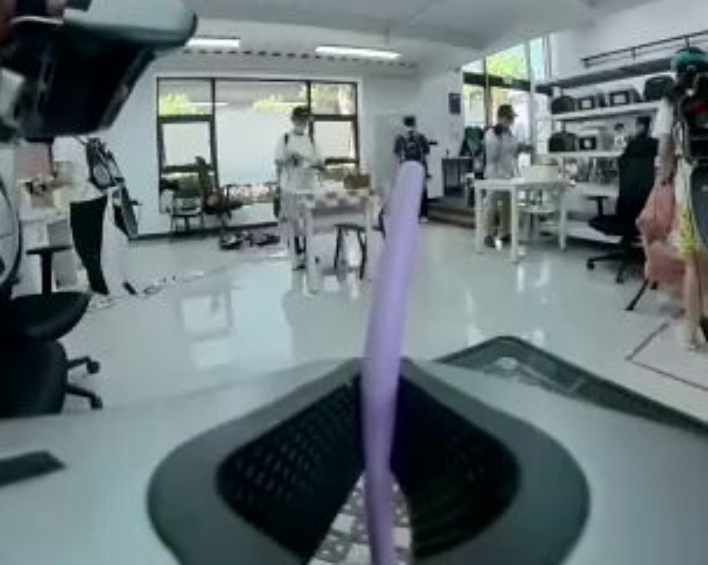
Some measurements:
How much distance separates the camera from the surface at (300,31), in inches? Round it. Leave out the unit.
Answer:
142
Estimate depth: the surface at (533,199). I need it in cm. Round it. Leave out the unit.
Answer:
367
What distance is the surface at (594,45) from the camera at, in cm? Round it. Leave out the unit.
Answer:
407
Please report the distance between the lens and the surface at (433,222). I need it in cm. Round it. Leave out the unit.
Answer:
527
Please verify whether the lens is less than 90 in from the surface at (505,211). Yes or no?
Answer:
No
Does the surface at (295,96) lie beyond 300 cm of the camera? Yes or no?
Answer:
Yes
